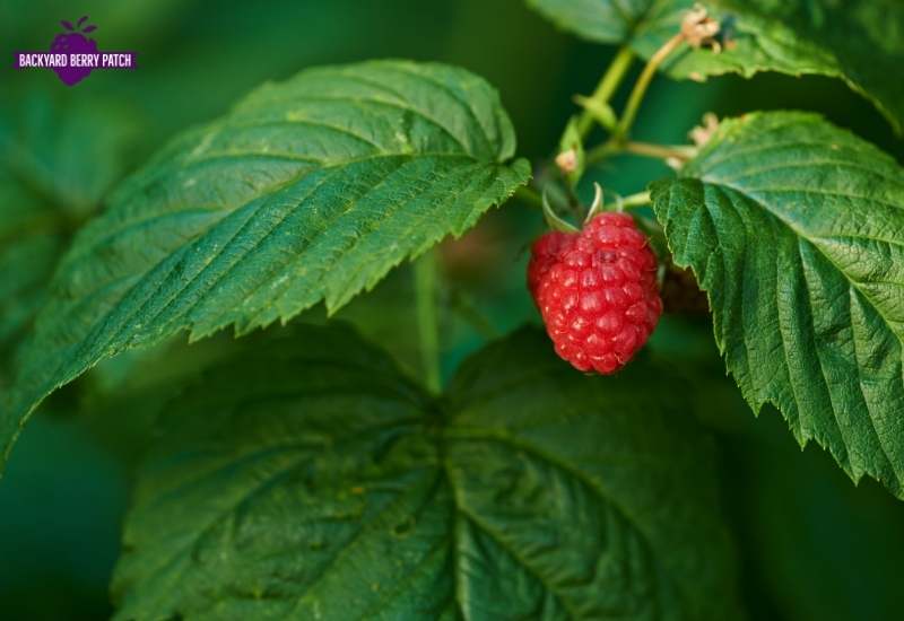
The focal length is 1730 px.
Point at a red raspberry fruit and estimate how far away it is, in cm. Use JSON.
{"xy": [596, 291], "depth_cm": 23.5}
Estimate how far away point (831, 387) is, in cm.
23.3
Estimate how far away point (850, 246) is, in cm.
23.7
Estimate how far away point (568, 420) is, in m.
0.265
